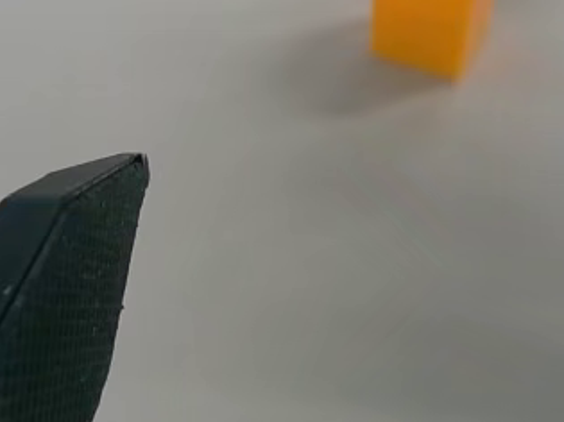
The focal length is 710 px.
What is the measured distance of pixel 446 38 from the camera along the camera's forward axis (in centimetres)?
21.6

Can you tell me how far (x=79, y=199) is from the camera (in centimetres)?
8.0

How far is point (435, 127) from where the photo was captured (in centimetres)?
20.9

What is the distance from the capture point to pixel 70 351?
0.08 m

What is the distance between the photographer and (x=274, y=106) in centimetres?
22.1

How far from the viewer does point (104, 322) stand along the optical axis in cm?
8.6

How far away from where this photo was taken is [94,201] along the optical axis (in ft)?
0.27

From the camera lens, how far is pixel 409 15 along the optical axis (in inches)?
8.60

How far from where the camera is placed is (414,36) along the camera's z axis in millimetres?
222
